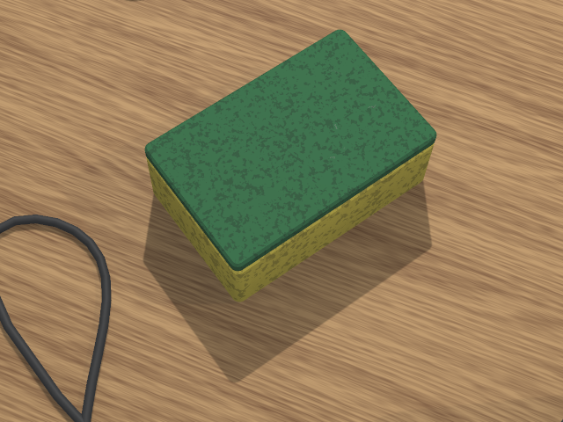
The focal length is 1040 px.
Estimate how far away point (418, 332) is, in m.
0.429
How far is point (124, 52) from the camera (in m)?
0.487
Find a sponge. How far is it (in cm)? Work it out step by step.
Pixel: (289, 163)
Opposite edges: (182, 231), (396, 87)
Apparent span = sqrt((396 - 182)**2 + (231 - 87)**2) = 258 px
Physical span ~ 10.8 cm
Depth = focal length * physical span / apparent span = 1040 * 10.8 / 258 = 43.5 cm
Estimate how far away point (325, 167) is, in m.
0.416
